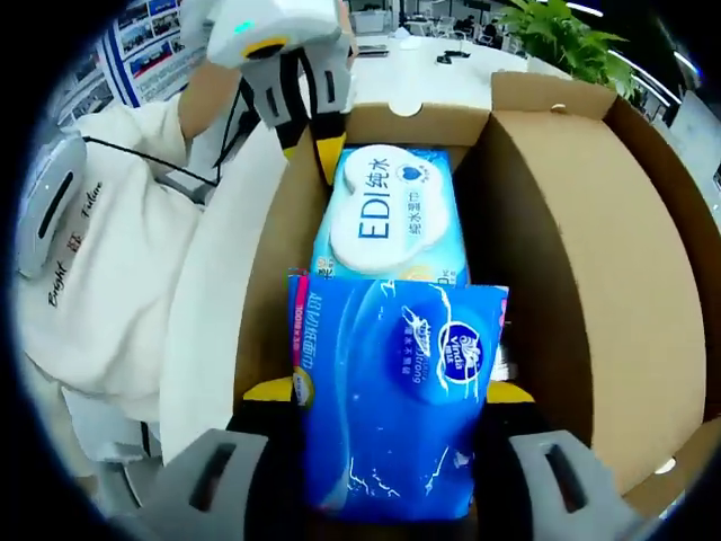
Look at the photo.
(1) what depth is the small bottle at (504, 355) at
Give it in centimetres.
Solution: In this image, the depth of the small bottle at (504, 355) is roughly 13.3 cm.
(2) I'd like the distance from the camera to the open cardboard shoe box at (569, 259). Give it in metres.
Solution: The range from the camera to the open cardboard shoe box at (569, 259) is 0.092 m.
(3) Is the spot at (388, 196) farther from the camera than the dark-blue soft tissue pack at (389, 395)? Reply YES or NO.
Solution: YES.
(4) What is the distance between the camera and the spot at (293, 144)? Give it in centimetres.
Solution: The z-distance from the camera to the spot at (293, 144) is 16.0 cm.
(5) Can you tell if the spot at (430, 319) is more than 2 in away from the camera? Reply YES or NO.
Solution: YES.
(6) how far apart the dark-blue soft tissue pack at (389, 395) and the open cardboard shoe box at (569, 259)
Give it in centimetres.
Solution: The Euclidean distance from the dark-blue soft tissue pack at (389, 395) to the open cardboard shoe box at (569, 259) measures 10.6 cm.
